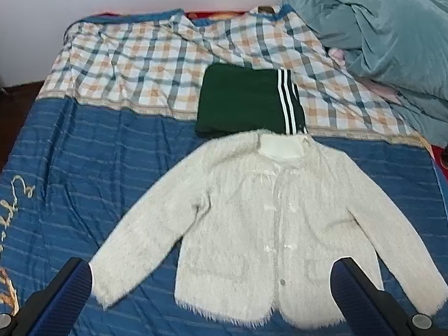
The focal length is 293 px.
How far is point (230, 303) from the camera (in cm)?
62.1
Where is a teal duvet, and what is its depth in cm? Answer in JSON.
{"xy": [410, 41], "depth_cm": 71.5}
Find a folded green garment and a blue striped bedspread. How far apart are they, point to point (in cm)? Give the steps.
Folded green garment: pixel (245, 103), depth ~ 89.3 cm
Blue striped bedspread: pixel (93, 175), depth ~ 83.1 cm
Difference across the image ~ 51.3 cm
Depth difference = 89.3 - 83.1 = 6.2 cm
Straight-line distance = sqrt(difference across the image**2 + depth difference**2) = sqrt(51.3**2 + 6.2**2) = 51.7 cm
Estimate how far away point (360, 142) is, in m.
0.876
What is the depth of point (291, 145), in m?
0.831
